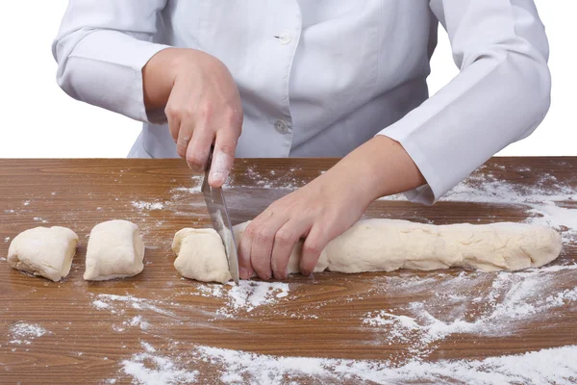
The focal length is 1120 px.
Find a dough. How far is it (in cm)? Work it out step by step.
Location: (392, 248)
Opposite edges: (179, 254), (560, 243)
Apparent span = sqrt((560 - 179)^2 + (254 - 243)^2) = 381 px
Physical span: about 35.9 cm
Depth = focal length * physical span / apparent span = 1120 * 35.9 / 381 = 105.5 cm
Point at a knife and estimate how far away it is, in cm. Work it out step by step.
Location: (221, 219)
Opposite edges: (211, 147), (238, 284)
Apparent span = sqrt((238 - 211)^2 + (284 - 147)^2) = 140 px
Physical span: about 13.2 cm
Depth = focal length * physical span / apparent span = 1120 * 13.2 / 140 = 105.6 cm
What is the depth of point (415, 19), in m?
1.269
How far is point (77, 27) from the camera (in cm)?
123.6
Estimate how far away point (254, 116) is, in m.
1.282
